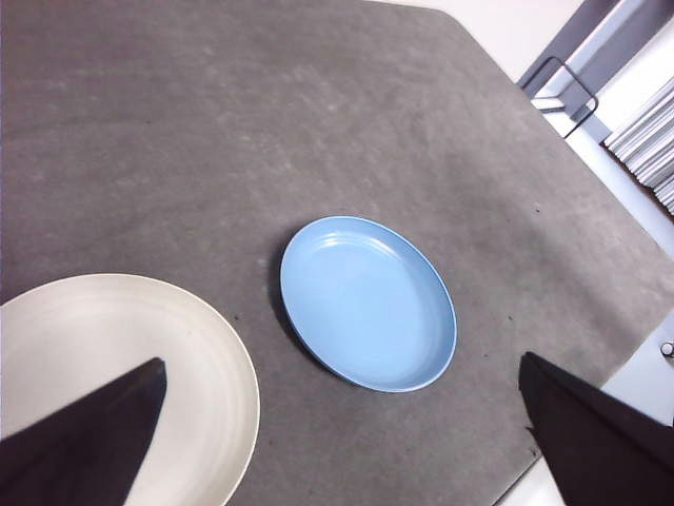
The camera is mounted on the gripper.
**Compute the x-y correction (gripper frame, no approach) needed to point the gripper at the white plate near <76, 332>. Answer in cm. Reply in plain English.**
To line the gripper up with the white plate near <76, 332> in its own frame, it should move 20.4cm to the left and 11.2cm down.

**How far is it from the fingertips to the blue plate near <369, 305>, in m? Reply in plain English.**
The blue plate near <369, 305> is located 0.376m from the end effector's fingertips.

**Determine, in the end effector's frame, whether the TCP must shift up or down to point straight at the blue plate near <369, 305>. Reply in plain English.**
To aim directly at the blue plate near <369, 305>, the end effector must shift, in its own frame, down.

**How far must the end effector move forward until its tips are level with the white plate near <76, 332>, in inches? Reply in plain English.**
Along the gripper's pointing direction, the white plate near <76, 332> lies ahead of the fingertips by 8.4in.

